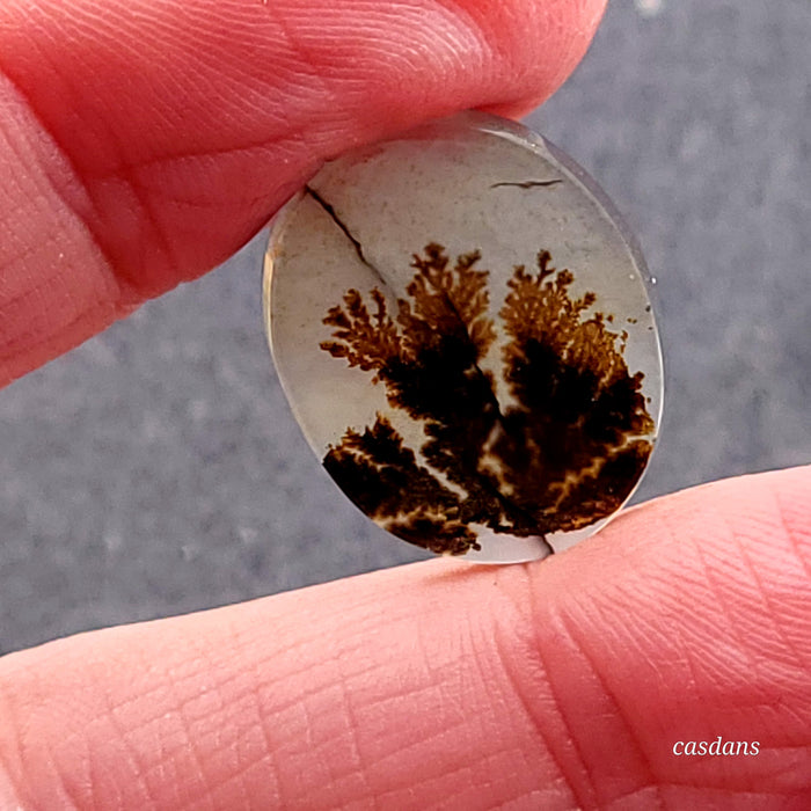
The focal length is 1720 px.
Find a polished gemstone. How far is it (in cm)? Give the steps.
Pixel: (466, 338)
Edges: (379, 144), (563, 547)
Apparent size = √((563 − 379)² + (547 − 144)²) = 443 px
Real size ≈ 2.1 cm
Distance = focal length × real size ÷ apparent size = 1720 × 2.1 ÷ 443 = 8.2 cm
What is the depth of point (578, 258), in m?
0.08
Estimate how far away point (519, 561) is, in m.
0.09
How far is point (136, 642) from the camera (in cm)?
9.1
